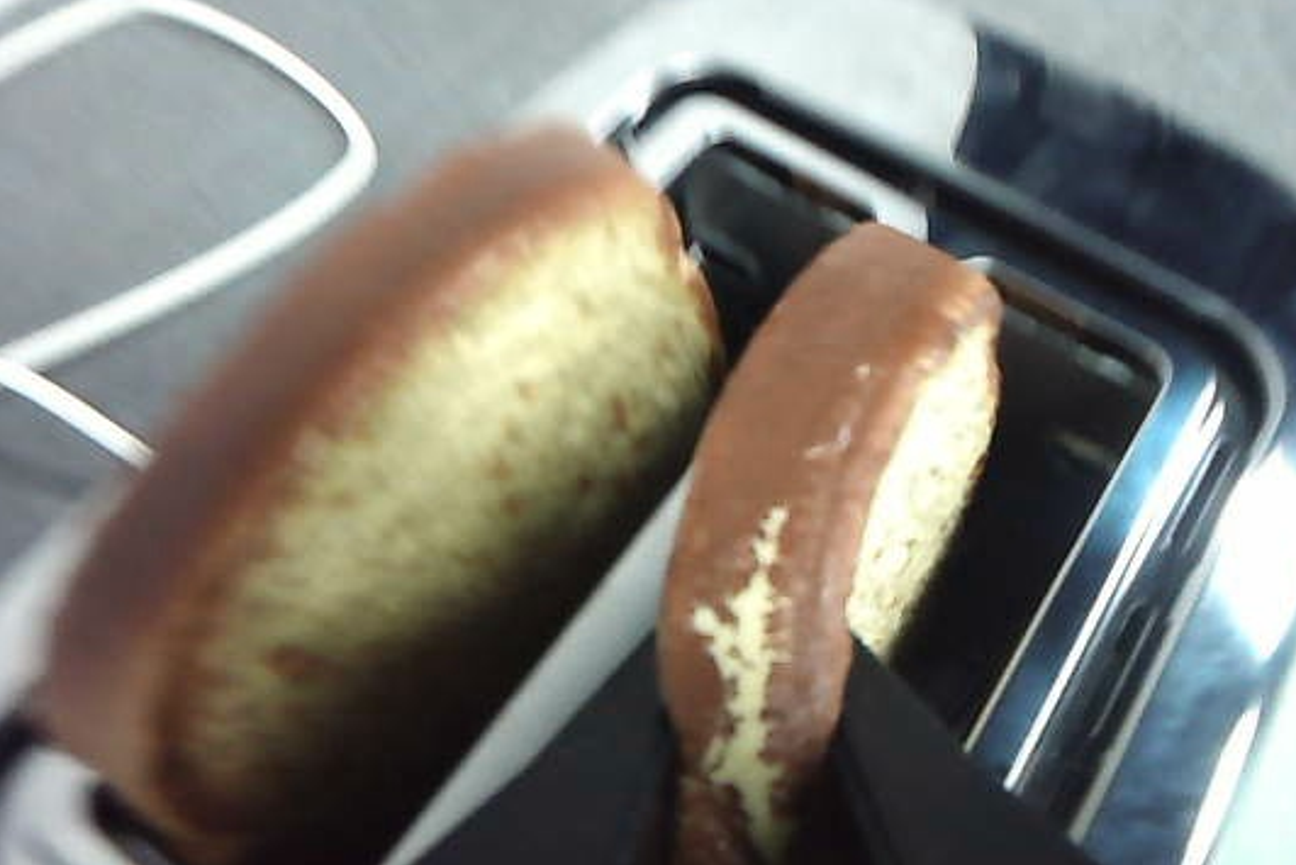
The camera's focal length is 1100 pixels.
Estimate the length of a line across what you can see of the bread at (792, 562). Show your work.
True span ≈ 5.3 cm
Edge pixels: (677, 819), (934, 249)
Span in pixels = √((934 − 677)² + (819 − 249)²) = 625 px
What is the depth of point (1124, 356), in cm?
18.2
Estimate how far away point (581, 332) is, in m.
0.154
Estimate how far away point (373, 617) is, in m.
0.144
